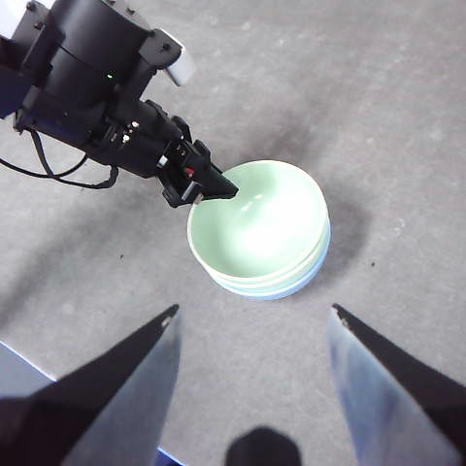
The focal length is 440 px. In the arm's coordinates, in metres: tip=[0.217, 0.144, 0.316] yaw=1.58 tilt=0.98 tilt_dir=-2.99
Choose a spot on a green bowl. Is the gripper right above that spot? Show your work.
Green bowl: pixel (251, 237)
Going straight down, the gripper lands at: (323, 456)
Error right in the picture ≈ -0.057 m
Error up in the picture ≈ 0.204 m
Picture right, in the arm's axes = (cos(yaw), sin(yaw)) = (cos(1.58), sin(1.58)) = (-0.009, 1.000)
Picture up, in the arm's axes = (-sin(yaw), cos(yaw)) = (-1.000, -0.009)
Move = error right × picture right + error up × picture up = -0.057 × (-0.009, 1.000) + 0.204 × (-1.000, -0.009) = (-0.203, -0.059) m
Goal = tip + move = (0.217, 0.144) + (-0.203, -0.059) = (0.014, 0.085) m
Length of the move = √((-0.203)² + (-0.059)²) = 0.211 m
Lined up (within 0.02 m)? 0.211 ≥ 0.02, so no
